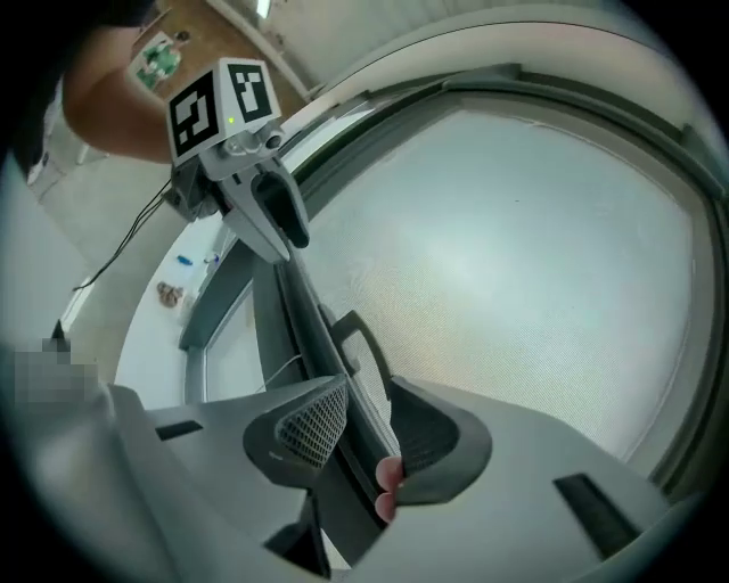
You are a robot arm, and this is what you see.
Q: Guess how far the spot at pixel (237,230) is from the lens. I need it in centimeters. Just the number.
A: 12.0
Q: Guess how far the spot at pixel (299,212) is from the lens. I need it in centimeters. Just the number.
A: 17.8
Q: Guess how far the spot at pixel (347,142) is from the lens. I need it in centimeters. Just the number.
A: 39.2
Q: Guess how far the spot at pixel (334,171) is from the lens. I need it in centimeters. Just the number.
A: 40.3
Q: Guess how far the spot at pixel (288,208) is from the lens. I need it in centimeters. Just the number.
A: 17.5
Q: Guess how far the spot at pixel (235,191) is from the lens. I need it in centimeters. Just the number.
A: 10.2
